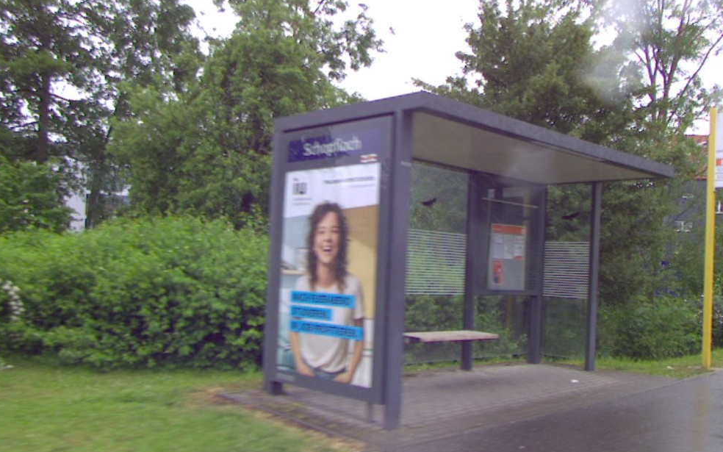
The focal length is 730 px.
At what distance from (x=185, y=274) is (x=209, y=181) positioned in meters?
7.06

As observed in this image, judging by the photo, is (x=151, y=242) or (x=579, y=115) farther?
(x=579, y=115)

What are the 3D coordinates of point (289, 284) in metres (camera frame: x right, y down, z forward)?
(-0.64, 0.50, 6.48)

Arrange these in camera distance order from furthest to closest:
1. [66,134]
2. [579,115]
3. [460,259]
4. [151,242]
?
1. [66,134]
2. [579,115]
3. [151,242]
4. [460,259]

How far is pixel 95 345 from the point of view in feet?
33.6

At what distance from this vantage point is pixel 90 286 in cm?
1046

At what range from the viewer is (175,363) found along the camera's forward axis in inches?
405

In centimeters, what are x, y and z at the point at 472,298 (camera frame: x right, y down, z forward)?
(163, 103, 1088)

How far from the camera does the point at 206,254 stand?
1080cm

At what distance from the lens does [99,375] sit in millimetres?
9728

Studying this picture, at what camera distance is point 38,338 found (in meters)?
10.4

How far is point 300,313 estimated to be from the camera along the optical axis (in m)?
6.39

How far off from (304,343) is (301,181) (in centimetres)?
136

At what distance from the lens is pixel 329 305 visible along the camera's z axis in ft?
20.1

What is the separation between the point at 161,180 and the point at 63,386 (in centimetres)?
1077

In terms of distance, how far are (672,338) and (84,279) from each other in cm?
1169

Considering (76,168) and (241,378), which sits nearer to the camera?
(241,378)

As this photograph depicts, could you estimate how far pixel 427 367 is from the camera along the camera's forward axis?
8972 mm

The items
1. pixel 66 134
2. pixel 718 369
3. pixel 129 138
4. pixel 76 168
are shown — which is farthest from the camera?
pixel 76 168

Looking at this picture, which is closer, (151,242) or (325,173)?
(325,173)

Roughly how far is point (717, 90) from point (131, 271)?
22063mm

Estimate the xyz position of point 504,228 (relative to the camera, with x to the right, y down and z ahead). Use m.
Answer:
(1.78, 0.03, 9.31)

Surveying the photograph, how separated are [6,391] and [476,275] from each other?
5615 mm
